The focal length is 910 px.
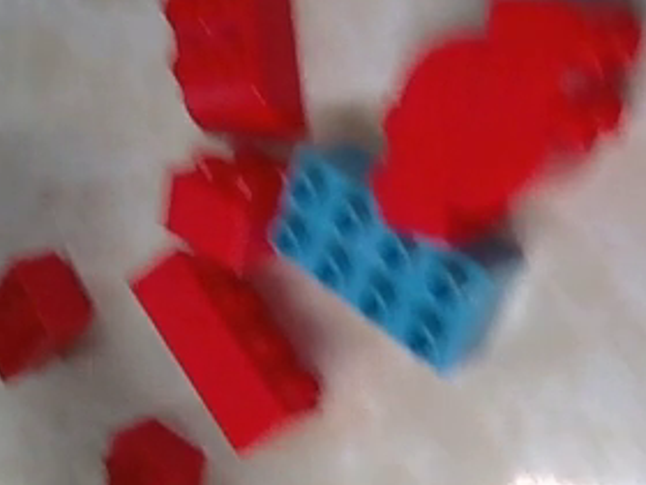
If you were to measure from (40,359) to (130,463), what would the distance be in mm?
66

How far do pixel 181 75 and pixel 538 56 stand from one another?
11.7 centimetres

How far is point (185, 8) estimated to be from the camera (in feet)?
0.84

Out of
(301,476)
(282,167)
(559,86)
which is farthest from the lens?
(301,476)

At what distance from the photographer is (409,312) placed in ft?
0.76

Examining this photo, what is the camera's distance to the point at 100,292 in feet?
1.14

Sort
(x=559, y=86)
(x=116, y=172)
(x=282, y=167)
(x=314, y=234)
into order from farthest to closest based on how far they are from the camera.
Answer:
(x=116, y=172) > (x=282, y=167) > (x=314, y=234) > (x=559, y=86)

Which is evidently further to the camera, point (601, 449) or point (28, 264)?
point (28, 264)

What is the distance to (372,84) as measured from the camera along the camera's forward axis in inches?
9.75

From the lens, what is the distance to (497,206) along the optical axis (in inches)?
7.73

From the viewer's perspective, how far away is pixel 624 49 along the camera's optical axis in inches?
7.32

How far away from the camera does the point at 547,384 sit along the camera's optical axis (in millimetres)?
231

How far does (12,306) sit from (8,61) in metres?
0.09

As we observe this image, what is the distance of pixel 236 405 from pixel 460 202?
0.326ft

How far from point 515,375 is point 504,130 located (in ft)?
0.25

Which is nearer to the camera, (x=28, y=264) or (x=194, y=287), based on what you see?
(x=194, y=287)

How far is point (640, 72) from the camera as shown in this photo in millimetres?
201

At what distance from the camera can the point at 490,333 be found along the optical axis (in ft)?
0.78

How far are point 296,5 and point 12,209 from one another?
174mm

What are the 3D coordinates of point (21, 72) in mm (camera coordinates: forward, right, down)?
(352, -114, -64)

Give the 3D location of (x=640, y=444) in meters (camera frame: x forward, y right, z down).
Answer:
(0.218, 0.078, 0.050)

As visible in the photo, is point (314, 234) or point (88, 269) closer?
point (314, 234)

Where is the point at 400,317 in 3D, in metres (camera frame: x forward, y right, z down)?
(0.232, 0.020, 0.019)
